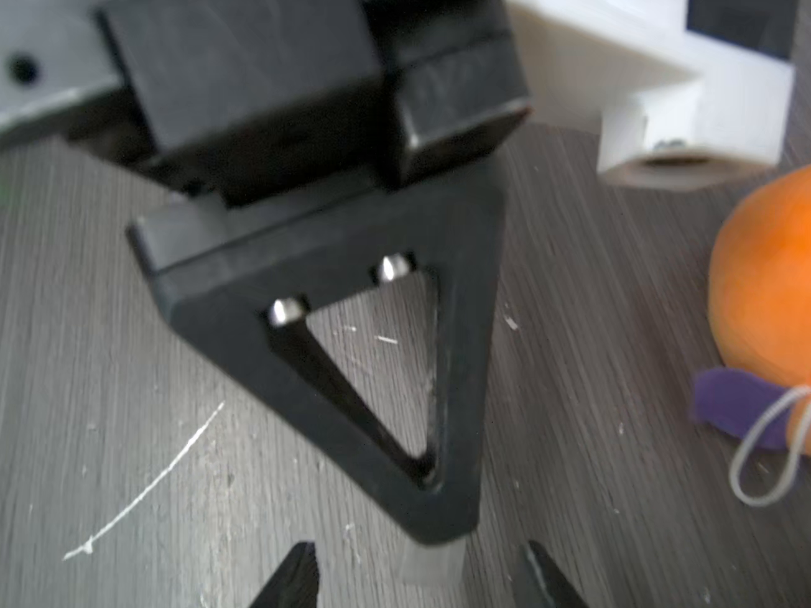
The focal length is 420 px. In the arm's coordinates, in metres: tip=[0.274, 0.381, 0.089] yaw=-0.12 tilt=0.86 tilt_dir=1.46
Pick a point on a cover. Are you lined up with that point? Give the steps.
Cover: pixel (431, 569)
Spot straight below the gripper: (427, 561)
Offset right in the picture: about 0.001 m
Offset up in the picture: about -0.009 m
Picture right, in the arm's axes = (cos(yaw), sin(yaw)) = (cos(-0.12), sin(-0.12)) = (0.993, -0.120)
Picture up, in the arm's axes = (-sin(yaw), cos(yaw)) = (0.120, 0.993)
Move = offset right * picture right + offset up * picture up = 0.001 * (0.993, -0.120) + (-0.009) * (0.120, 0.993) = (0.000, -0.009) m
Goal = tip + move = (0.274, 0.381) + (0.000, -0.009) = (0.274, 0.372) m
Length of the move = sqrt(0.000^2 + (-0.009)^2) = 0.009 m
Lined up (within 0.02 m)? 0.009 < 0.02, so yes
